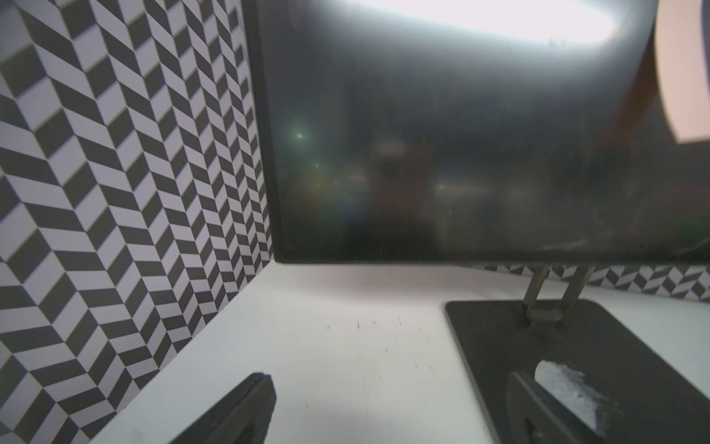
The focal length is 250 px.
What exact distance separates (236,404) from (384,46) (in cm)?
15.0

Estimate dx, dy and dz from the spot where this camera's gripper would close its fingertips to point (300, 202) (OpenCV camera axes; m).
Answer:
(-0.041, -0.068, 0.046)

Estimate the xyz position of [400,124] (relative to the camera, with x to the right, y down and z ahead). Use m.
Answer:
(0.015, -0.055, 0.131)

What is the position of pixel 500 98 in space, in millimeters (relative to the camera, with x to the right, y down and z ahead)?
(65, -66, 128)

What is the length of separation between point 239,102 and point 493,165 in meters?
0.40

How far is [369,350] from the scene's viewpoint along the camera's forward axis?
0.31 meters

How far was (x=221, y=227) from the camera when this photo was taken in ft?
1.24

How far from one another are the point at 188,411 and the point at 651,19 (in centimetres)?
42.8

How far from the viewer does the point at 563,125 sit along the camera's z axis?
130mm

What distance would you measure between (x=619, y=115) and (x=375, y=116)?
0.12m

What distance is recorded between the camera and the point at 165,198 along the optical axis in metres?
0.29

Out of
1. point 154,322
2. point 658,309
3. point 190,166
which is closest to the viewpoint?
point 154,322

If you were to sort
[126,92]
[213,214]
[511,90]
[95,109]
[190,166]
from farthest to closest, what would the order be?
[213,214] > [190,166] > [126,92] > [95,109] > [511,90]

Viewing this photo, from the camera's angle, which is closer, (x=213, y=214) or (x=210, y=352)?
(x=210, y=352)

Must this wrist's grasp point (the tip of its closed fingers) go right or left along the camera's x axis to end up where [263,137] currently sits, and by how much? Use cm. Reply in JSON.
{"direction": "left", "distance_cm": 5.9}

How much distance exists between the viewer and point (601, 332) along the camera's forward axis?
0.34m

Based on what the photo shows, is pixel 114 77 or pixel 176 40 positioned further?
pixel 176 40

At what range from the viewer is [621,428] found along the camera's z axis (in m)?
0.24

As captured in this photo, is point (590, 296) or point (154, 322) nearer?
point (154, 322)

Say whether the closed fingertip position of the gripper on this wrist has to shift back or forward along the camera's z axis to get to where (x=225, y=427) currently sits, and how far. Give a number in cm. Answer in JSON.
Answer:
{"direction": "back", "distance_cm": 2.5}

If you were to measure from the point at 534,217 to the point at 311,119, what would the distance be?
5.26 inches

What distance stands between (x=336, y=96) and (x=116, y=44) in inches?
10.19

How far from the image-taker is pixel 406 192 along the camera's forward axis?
14.0 cm

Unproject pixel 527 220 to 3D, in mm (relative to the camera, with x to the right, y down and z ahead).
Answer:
(89, -8, 143)

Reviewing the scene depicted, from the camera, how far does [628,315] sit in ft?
1.27

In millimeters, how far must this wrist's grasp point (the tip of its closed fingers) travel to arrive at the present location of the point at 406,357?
229

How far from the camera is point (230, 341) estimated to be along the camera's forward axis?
31.9cm
